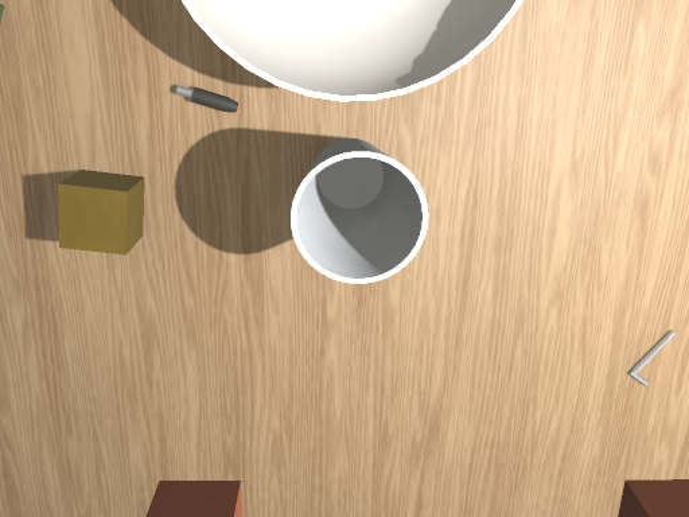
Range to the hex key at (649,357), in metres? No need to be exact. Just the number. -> 0.47
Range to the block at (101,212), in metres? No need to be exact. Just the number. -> 0.38
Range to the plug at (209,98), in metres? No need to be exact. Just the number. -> 0.39
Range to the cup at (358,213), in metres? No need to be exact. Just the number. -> 0.42
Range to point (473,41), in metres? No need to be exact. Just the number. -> 0.34
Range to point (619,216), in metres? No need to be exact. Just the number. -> 0.44
